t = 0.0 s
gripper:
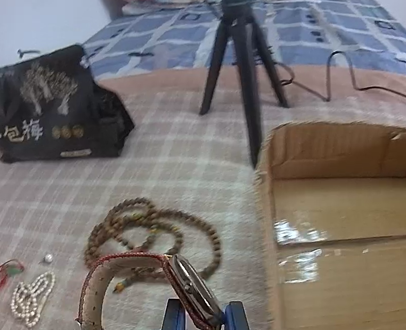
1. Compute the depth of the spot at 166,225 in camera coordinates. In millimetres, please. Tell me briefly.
Roughly 291 mm.
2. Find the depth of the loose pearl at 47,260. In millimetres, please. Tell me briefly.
I'd say 280 mm.
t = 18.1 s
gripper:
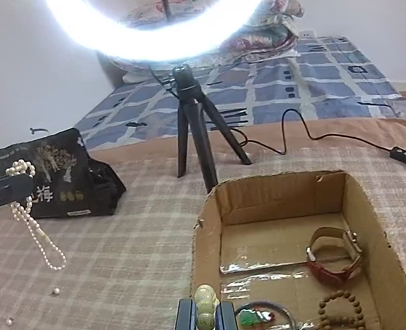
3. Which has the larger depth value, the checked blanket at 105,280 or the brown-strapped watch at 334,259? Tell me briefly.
My answer is the checked blanket.
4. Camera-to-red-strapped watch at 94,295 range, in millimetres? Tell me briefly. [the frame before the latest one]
It's about 122 mm away.
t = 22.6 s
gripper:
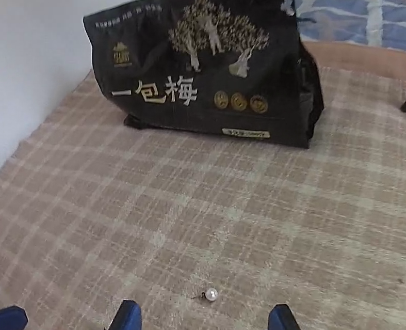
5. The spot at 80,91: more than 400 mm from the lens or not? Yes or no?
Yes.
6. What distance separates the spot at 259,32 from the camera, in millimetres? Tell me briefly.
It's about 233 mm away.
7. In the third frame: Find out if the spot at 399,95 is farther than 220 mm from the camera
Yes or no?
Yes.
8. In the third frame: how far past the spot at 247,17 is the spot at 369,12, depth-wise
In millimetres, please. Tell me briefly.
I'd say 305 mm.
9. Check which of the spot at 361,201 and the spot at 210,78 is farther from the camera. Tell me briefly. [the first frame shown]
the spot at 210,78
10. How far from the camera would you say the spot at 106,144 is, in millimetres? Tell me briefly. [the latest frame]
Looks like 372 mm.
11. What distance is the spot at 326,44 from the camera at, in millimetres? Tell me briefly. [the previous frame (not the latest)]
1274 mm from the camera.
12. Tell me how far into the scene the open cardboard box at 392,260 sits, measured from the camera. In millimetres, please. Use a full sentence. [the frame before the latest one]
The camera is 231 mm from the open cardboard box at 392,260.
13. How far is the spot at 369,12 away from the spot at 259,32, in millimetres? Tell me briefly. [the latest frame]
Straight line: 475 mm.
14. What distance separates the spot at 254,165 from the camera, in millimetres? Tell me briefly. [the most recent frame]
Somewhere near 280 mm.
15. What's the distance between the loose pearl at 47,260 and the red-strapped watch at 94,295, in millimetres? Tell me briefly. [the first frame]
approx 194 mm
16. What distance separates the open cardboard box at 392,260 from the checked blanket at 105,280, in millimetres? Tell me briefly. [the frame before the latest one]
I'd say 326 mm.
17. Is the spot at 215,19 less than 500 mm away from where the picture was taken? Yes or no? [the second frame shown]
Yes.
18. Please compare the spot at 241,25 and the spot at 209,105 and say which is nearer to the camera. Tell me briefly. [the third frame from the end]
I'd say the spot at 241,25.
